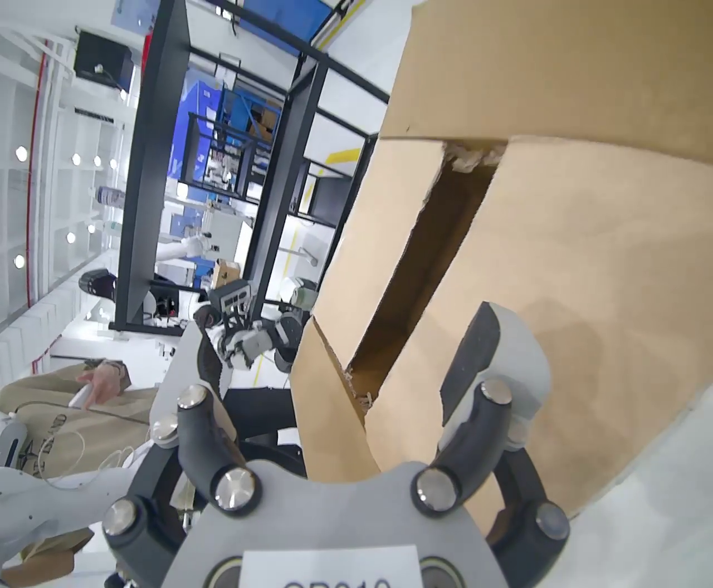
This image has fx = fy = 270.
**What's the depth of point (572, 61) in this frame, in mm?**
Around 123 millimeters.

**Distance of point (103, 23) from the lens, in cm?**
Around 232.6 centimeters.

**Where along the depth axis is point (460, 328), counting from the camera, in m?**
Around 0.171 meters.

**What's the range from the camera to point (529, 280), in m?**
Around 0.139 meters.

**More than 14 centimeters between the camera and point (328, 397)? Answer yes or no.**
Yes.

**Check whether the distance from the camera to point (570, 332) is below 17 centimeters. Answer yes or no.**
Yes.

